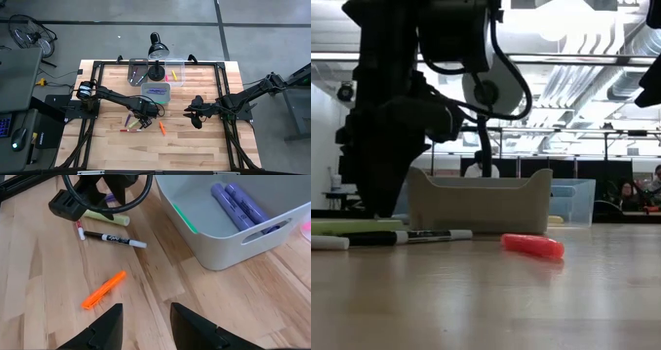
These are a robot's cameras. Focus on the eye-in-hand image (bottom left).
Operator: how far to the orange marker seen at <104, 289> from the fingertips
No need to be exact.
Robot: 192 millimetres
